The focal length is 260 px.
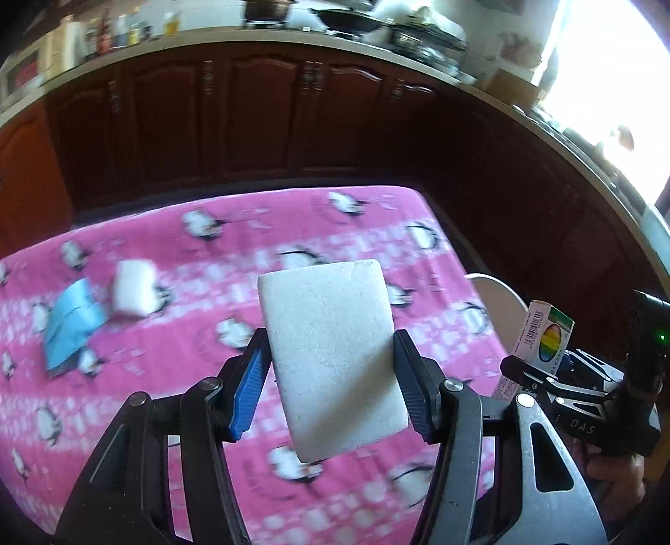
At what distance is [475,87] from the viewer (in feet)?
4.45

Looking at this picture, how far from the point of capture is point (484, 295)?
0.56 meters

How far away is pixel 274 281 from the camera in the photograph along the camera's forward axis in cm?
10.9

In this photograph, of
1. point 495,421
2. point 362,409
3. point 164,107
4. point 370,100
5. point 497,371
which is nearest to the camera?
point 495,421

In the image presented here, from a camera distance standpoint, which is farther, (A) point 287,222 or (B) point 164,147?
(B) point 164,147

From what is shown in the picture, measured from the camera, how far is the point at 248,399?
0.08m

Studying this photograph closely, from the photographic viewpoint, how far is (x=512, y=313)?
528 millimetres

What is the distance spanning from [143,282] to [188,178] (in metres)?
1.01

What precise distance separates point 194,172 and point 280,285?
1.18 metres

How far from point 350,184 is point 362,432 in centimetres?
145.7

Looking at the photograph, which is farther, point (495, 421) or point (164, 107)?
point (164, 107)

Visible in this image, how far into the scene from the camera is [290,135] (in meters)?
1.05

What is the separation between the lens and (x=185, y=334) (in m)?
0.24

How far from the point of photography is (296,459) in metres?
0.19

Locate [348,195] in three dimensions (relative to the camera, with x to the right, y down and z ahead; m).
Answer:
(0.019, -0.110, 0.360)

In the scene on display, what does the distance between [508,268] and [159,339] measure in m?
1.34

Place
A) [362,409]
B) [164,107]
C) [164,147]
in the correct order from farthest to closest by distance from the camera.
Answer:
[164,147] → [164,107] → [362,409]

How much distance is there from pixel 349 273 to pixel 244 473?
0.20 m

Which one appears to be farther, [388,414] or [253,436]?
[253,436]

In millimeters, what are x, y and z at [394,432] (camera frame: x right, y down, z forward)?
(29, 77, 106)

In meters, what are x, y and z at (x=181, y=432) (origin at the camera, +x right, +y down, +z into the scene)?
(-0.042, 0.044, 0.052)

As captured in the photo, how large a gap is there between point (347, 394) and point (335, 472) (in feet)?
0.50

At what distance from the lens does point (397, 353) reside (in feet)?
0.35
